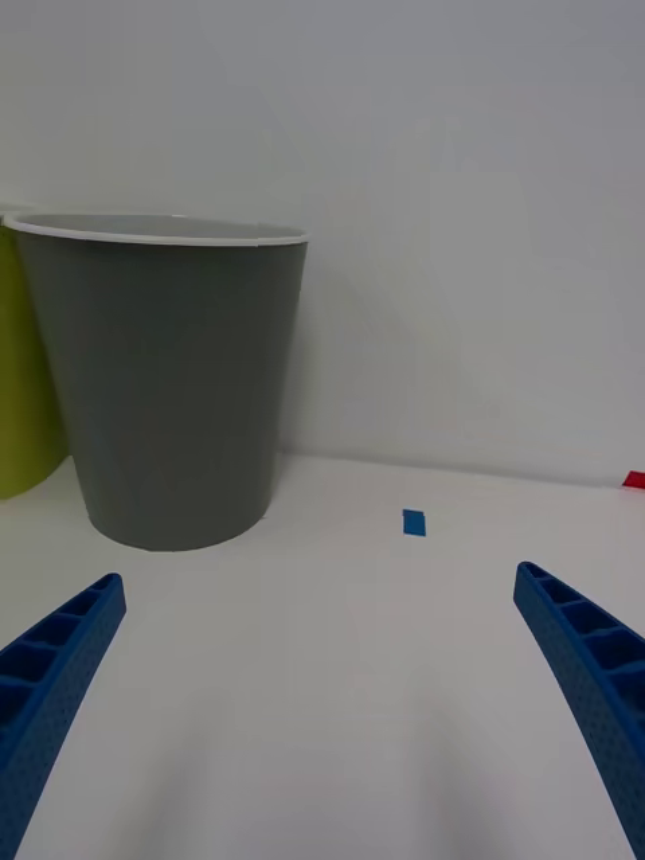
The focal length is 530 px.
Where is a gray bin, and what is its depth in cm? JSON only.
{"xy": [168, 371], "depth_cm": 33.0}
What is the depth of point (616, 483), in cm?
54.8
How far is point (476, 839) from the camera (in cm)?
23.6
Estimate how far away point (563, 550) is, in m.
0.441
